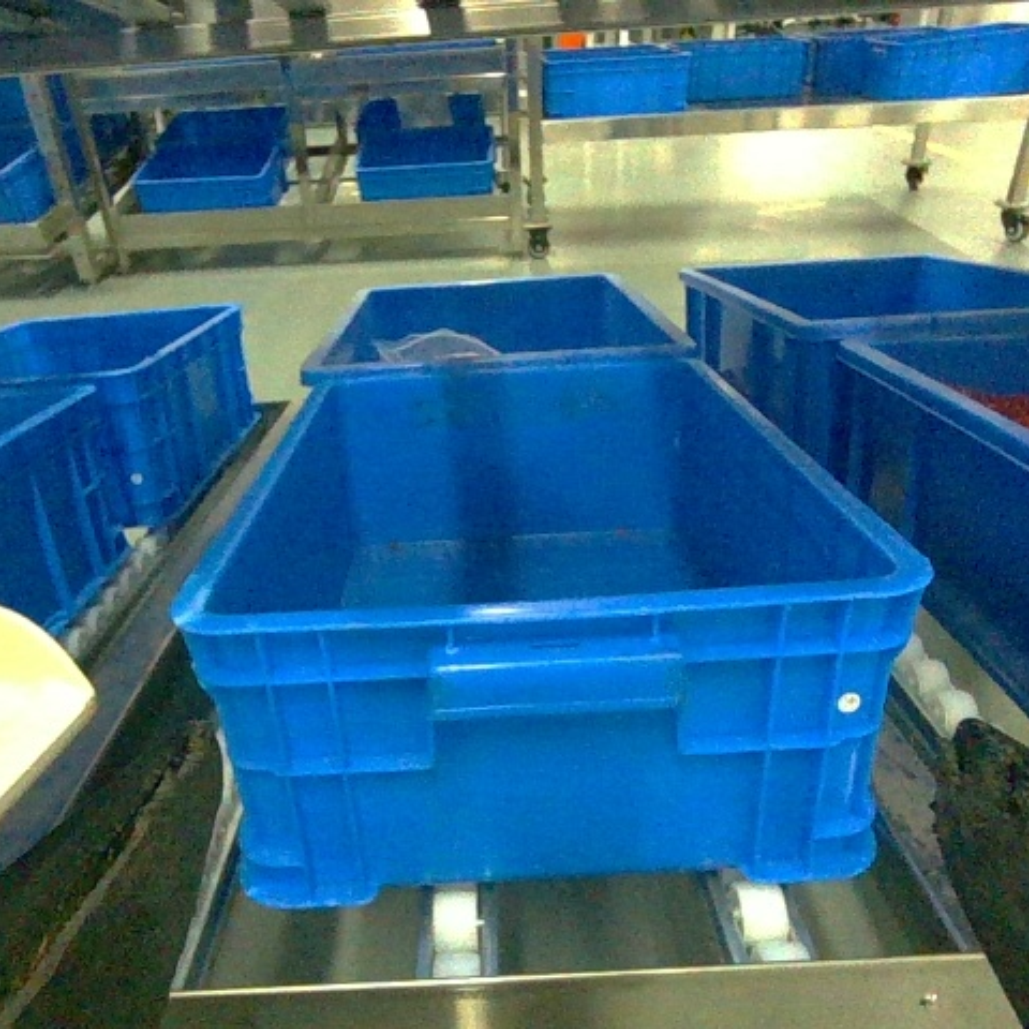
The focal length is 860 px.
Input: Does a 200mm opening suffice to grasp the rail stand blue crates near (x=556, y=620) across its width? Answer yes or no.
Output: No
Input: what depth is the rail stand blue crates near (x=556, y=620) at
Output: Its depth is about 343mm.
